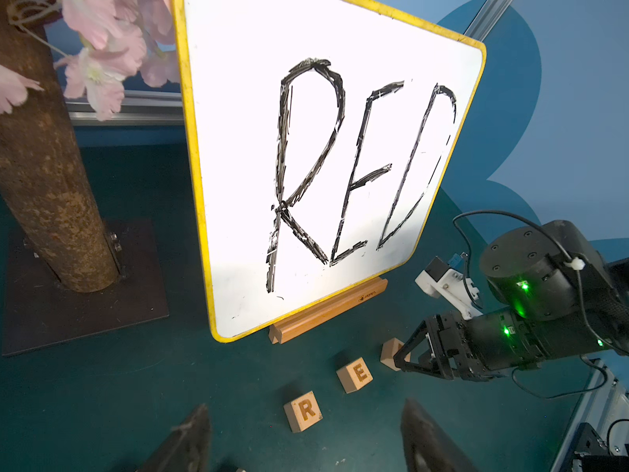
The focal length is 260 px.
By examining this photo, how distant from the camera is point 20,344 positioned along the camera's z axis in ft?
0.773

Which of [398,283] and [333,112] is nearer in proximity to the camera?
[333,112]

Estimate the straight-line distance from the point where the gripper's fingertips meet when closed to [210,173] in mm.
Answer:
150

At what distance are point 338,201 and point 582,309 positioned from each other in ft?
0.690

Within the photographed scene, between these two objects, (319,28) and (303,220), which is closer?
(319,28)

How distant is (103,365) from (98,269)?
0.093 m

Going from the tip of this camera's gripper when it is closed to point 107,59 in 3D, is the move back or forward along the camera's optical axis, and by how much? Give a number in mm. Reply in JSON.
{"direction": "forward", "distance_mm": 41}

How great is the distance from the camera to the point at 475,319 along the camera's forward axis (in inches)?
12.04

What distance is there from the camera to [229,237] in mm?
214

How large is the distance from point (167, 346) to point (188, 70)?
26.3cm

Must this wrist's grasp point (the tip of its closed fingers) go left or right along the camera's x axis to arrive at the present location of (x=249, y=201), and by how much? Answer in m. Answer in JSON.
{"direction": "left", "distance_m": 0.049}

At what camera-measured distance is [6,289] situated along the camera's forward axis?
10.03 inches

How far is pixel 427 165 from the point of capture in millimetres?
354

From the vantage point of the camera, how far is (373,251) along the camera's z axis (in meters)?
0.369

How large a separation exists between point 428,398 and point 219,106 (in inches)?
17.09

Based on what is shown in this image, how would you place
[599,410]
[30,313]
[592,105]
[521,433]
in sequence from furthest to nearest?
1. [592,105]
2. [599,410]
3. [521,433]
4. [30,313]

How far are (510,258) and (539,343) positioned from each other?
0.277 ft

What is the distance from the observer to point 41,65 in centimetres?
14.6

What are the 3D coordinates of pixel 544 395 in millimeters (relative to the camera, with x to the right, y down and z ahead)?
(421, 274, 480)

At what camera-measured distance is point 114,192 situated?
36.2cm

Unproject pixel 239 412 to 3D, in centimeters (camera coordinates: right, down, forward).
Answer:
(-8.4, 18.4, 28.0)

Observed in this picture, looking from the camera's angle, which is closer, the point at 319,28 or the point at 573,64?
the point at 319,28

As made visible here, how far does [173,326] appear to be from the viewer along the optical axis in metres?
0.300

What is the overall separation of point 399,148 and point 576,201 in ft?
1.844

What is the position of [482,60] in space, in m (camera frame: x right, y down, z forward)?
(0.191, -0.185, 0.325)

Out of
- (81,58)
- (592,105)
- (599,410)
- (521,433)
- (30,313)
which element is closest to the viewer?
(81,58)

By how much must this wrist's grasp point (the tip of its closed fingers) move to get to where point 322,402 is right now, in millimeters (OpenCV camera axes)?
(14, 139, 228)
